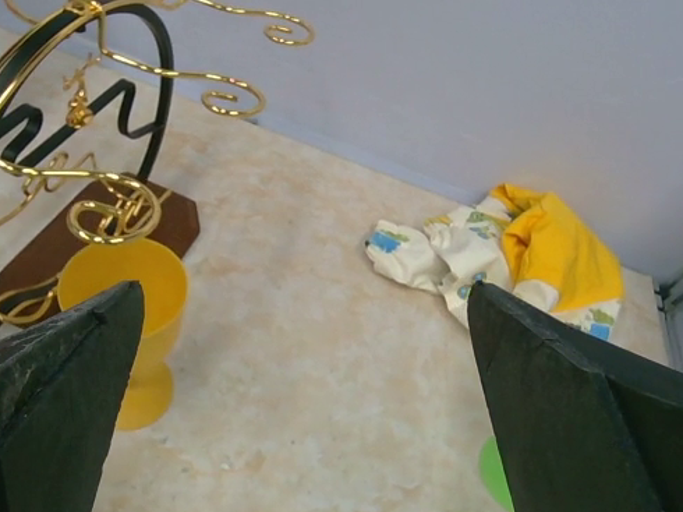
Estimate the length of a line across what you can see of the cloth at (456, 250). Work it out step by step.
Physical size ≈ 31.5 cm
Endpoints: (367, 242), (619, 267)
Apparent size = √((619 - 367)² + (267 - 242)²) = 253 px
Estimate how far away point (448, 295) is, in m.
0.613
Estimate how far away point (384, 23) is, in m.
0.653
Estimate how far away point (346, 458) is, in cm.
48.8
